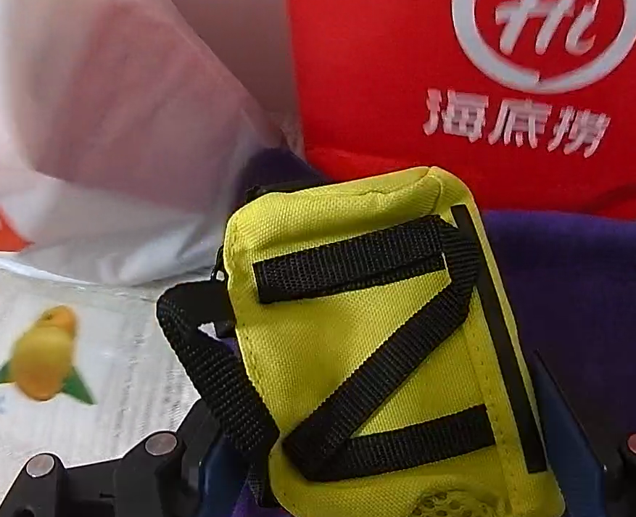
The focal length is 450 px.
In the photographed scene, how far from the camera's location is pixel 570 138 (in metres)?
0.197

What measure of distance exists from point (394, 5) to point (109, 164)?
135 mm

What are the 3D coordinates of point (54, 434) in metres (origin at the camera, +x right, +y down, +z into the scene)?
(-0.162, 0.104, 0.218)

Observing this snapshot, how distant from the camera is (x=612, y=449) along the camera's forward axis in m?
0.063

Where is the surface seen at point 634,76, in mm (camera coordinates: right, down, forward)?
(145, -86, 157)

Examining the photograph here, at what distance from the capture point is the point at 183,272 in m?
0.255

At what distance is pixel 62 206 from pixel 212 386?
124 millimetres

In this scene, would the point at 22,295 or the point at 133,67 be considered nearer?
the point at 133,67

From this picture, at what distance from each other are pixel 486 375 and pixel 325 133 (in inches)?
6.88

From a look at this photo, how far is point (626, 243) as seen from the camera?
0.741 feet

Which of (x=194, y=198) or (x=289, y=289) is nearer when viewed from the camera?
(x=289, y=289)

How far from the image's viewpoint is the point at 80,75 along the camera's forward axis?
0.140 m

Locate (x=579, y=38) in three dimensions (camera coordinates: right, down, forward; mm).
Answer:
(109, -96, 150)

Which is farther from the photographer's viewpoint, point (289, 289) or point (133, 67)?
point (133, 67)

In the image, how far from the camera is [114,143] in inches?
6.62

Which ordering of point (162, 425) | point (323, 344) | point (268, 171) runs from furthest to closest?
1. point (268, 171)
2. point (162, 425)
3. point (323, 344)

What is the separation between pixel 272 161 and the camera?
0.251 m

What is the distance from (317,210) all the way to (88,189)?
0.115 m

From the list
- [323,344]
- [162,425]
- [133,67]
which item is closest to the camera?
[323,344]

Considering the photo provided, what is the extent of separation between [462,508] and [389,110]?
18.3cm

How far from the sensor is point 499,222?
0.235 metres

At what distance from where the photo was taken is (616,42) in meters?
0.146
